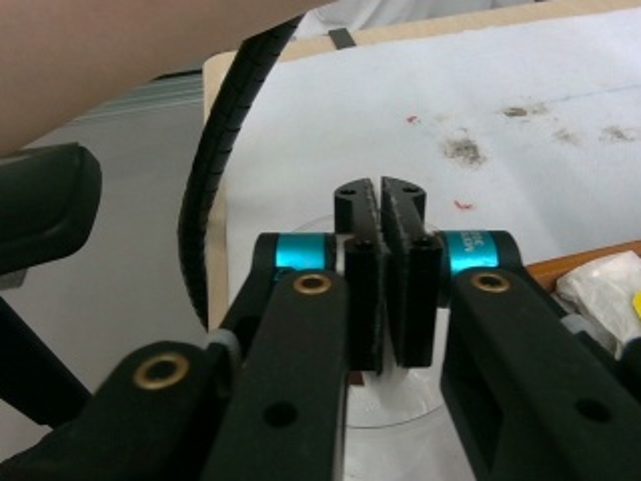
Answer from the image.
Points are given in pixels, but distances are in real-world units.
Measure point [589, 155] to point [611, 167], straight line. 0.016 m
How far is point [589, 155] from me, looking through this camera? 0.288 m
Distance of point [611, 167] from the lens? 0.278 m
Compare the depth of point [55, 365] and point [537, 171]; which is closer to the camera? Point [537, 171]
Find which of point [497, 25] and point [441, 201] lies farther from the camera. Point [497, 25]
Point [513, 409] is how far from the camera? 0.055 m
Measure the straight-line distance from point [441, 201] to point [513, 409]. 0.226 m
